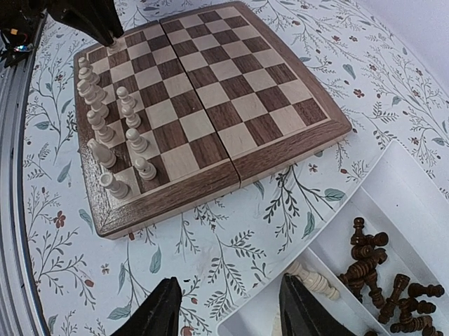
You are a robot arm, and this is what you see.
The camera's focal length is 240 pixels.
Q: am i left of the small cream wooden pawn @ (119, 189)
Reply YES or NO.
A: NO.
Q: The white tray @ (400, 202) closer than 14 cm to the fingertips? Reply YES or NO.
A: NO.
Q: What distance along the pointing axis separates the jaws from the small cream wooden pawn @ (119, 189)? Give it in cm.
A: 10.9 cm.
Q: Compute the distance from the fingertips to the board @ (229, 101). Give it in cm.
A: 19.5 cm from the fingertips.
